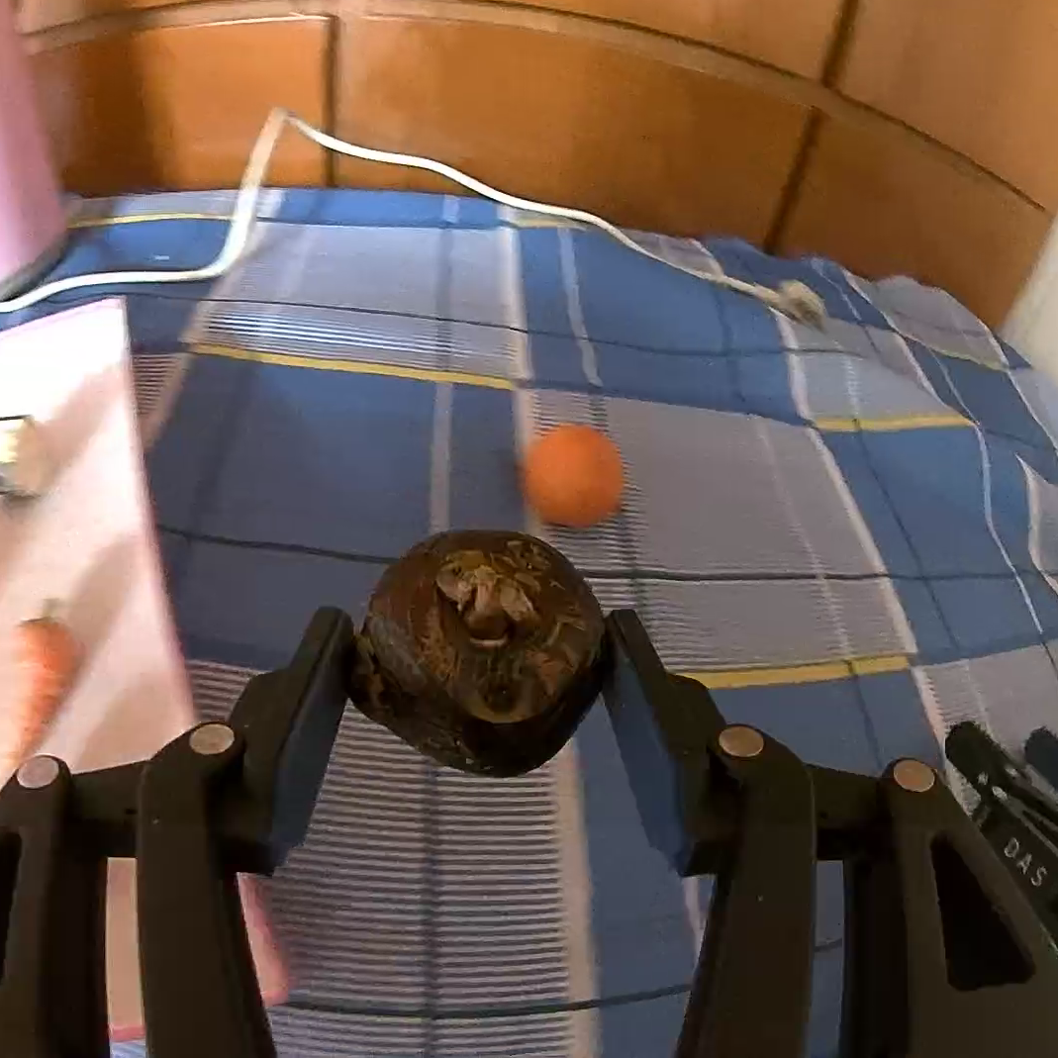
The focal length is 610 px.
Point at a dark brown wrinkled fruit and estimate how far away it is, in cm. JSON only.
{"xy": [480, 635], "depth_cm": 9.9}
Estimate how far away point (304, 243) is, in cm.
36.6
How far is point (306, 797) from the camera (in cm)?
7.4
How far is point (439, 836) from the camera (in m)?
0.151
